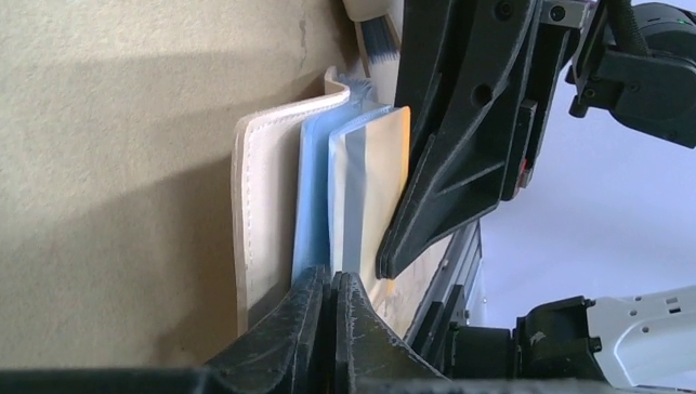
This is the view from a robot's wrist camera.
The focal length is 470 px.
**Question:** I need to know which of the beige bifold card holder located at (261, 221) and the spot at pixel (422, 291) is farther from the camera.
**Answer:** the spot at pixel (422, 291)

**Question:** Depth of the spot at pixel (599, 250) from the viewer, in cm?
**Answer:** 67.3cm

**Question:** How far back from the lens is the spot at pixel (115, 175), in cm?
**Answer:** 12.9cm

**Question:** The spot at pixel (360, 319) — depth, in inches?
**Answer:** 3.8in

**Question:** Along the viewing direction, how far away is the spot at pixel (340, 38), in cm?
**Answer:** 27.2cm

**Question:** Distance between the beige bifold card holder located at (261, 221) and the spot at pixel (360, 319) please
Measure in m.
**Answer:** 0.053m

